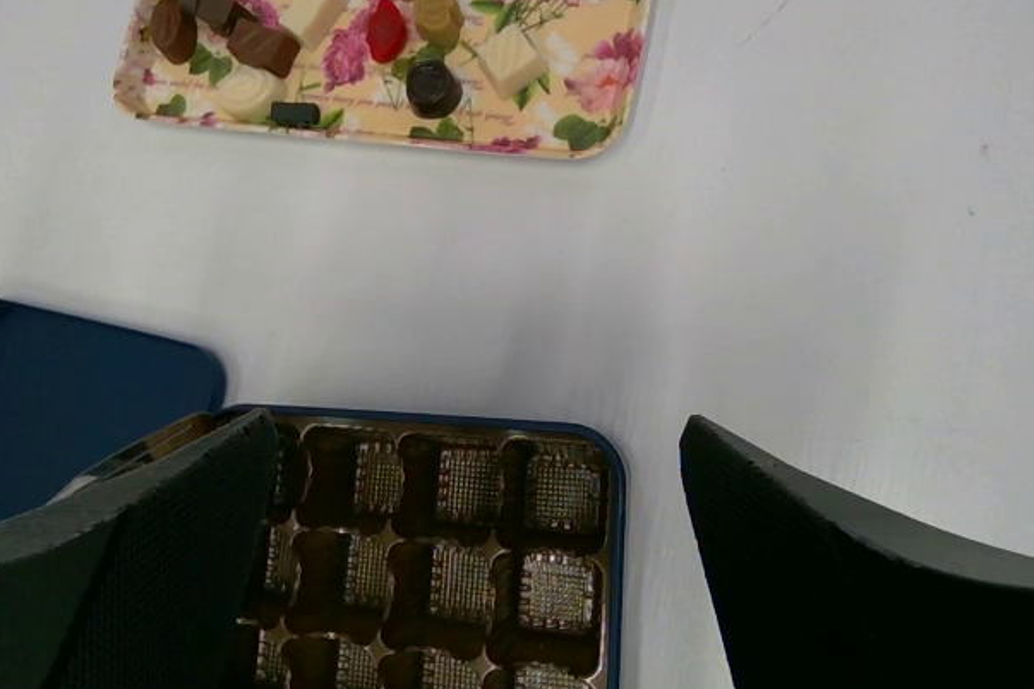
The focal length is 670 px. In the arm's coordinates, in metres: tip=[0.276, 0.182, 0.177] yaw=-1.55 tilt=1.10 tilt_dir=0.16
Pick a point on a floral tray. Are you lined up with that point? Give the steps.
Floral tray: at (606, 45)
Going straight down, the gripper lands at: (571, 464)
Offset right in the image ~ 0.021 m
Offset up in the image ~ 0.203 m
Image right, in the arm's axes = (cos(yaw), sin(yaw)) = (cos(-1.55), sin(-1.55)) = (0.021, -1.000)
Image up, in the arm's axes = (-sin(yaw), cos(yaw)) = (1.000, 0.021)
Move = offset right * image right + offset up * image up = 0.021 * (0.021, -1.000) + 0.203 * (1.000, 0.021) = (0.203, -0.017) m
Goal = tip + move = (0.276, 0.182) + (0.203, -0.017) = (0.479, 0.165) m
Length of the move = sqrt(0.203**2 + (-0.017)**2) = 0.204 m
Lined up (within 0.02 m)? 0.204 >= 0.02, so no
